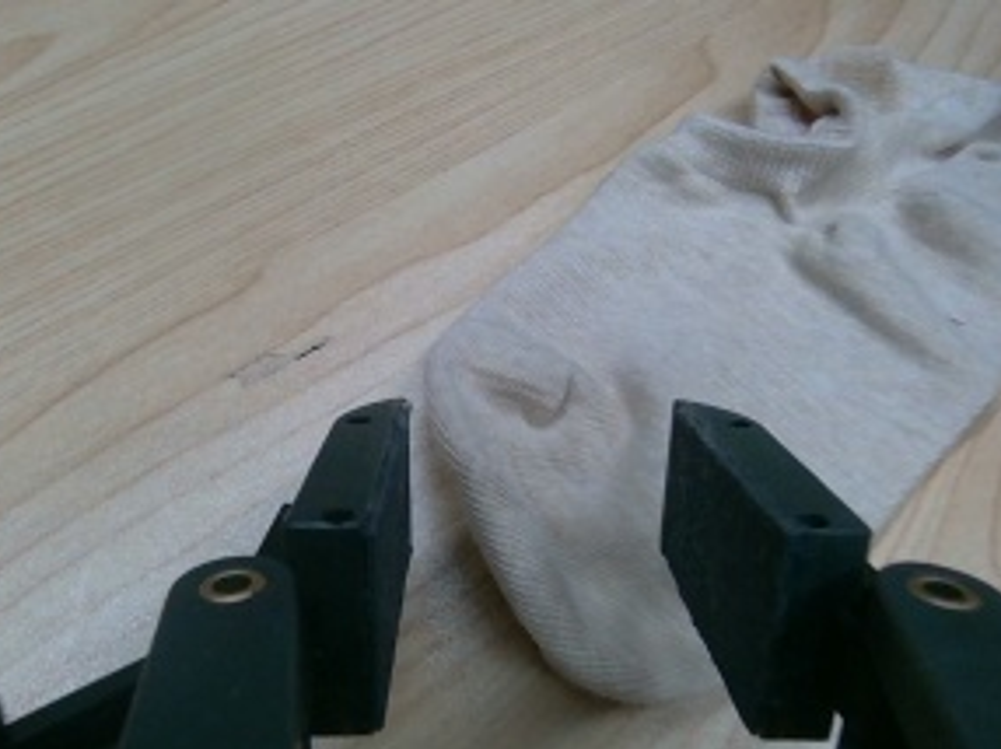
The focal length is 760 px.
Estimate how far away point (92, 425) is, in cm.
12.8
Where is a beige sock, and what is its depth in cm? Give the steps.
Pixel: (792, 274)
Endpoints: (599, 189), (902, 499)
Size in the image = sqrt((902 - 599)^2 + (499 - 189)^2) = 433 px
Real size: about 8.6 cm
Distance = focal length * real size / size in the image = 760 * 8.6 / 433 = 15.1 cm
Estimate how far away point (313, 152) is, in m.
0.166
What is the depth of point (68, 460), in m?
0.124
